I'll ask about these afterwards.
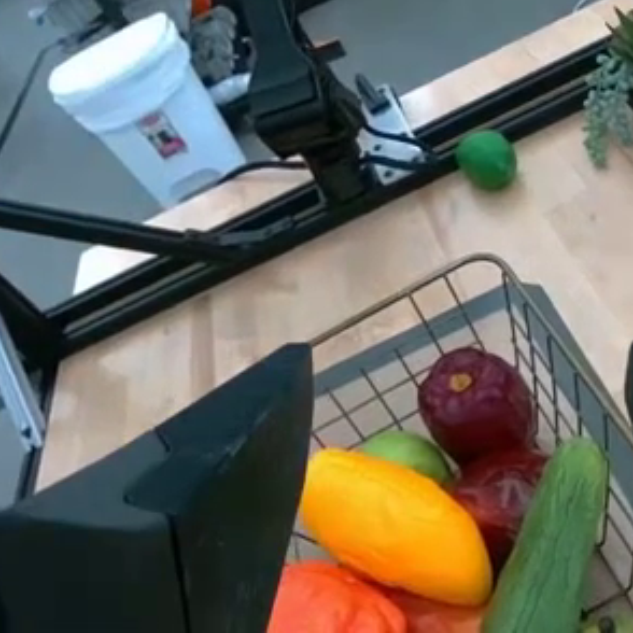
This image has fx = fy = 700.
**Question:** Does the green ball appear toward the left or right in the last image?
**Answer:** right

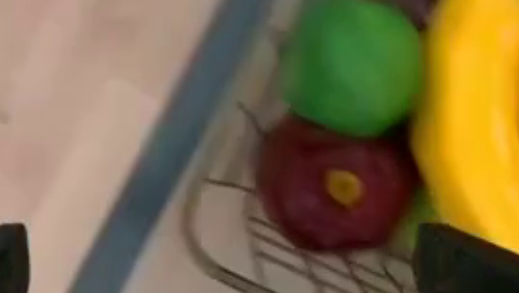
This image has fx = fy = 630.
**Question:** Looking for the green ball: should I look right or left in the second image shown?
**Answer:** right

